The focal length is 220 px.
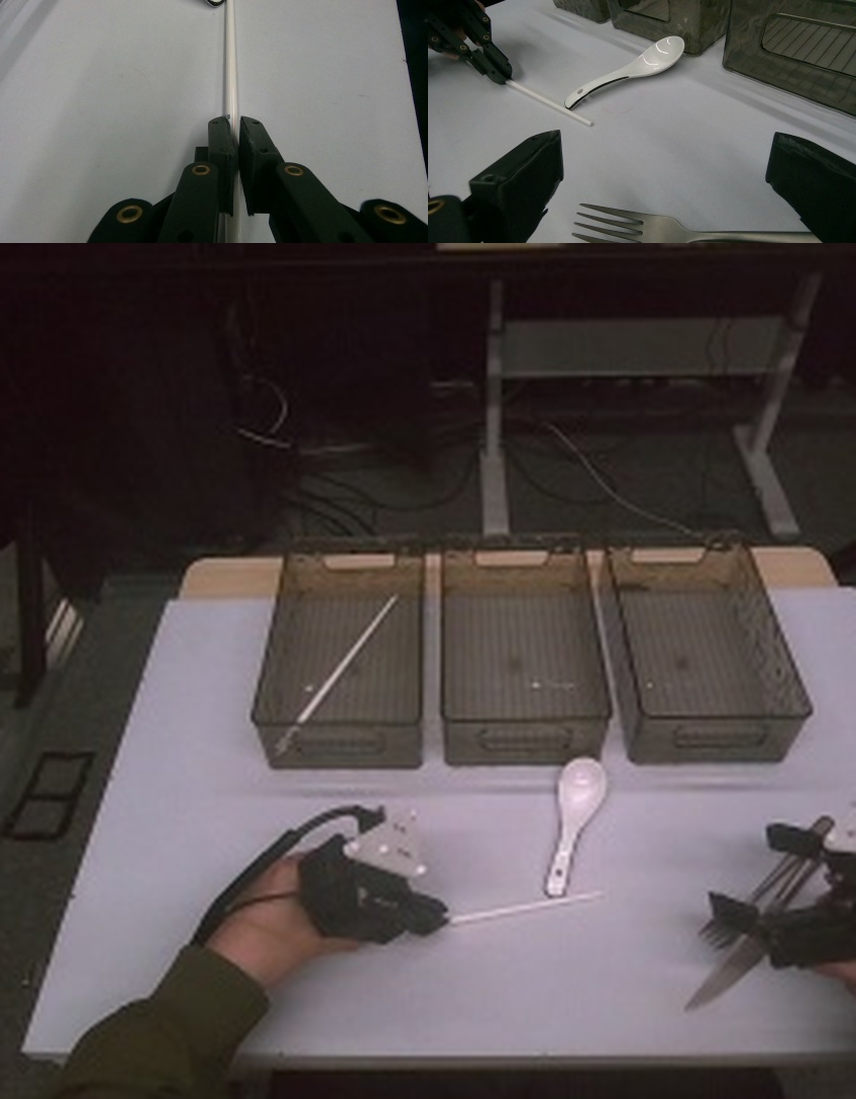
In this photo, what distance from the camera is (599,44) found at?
295mm

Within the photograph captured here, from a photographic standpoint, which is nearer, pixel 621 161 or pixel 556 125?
pixel 621 161

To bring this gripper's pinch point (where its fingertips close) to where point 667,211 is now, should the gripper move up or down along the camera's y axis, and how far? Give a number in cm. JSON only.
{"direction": "down", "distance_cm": 5.1}

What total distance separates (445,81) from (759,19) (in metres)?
0.380

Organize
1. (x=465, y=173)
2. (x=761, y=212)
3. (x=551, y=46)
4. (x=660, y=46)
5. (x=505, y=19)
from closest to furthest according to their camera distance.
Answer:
(x=761, y=212)
(x=465, y=173)
(x=660, y=46)
(x=551, y=46)
(x=505, y=19)

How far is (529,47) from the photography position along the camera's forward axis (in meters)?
0.324

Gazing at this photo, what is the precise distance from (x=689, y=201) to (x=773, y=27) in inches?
9.02

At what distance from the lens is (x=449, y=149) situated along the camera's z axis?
0.208 m

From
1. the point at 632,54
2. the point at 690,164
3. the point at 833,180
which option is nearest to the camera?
the point at 833,180

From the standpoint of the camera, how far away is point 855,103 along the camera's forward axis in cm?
15.8

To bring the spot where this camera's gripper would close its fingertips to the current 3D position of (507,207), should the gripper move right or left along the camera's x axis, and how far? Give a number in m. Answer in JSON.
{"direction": "left", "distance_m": 0.043}

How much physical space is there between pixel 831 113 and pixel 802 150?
0.136 meters

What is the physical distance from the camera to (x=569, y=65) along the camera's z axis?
0.893 feet

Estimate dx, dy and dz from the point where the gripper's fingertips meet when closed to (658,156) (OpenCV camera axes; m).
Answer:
(0.004, 0.020, 0.055)

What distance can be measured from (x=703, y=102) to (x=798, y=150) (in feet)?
0.417

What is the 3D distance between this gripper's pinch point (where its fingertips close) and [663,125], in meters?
0.075

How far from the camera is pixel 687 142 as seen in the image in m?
0.172

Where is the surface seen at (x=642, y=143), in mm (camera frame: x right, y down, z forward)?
(1, 18, 178)

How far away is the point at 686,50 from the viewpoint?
0.792 ft

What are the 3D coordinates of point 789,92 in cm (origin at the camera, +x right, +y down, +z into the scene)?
(12.8, -2.5, 18.8)

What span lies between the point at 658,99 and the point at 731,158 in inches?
3.32

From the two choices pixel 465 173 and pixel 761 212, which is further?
pixel 465 173

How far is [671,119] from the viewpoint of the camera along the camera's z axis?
19.0 centimetres

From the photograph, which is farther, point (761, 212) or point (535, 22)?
point (535, 22)

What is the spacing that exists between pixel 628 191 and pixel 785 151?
104 mm

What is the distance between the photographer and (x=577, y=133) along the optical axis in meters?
0.195

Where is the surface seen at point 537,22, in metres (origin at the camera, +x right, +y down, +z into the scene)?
(-0.181, -0.171, 0.378)
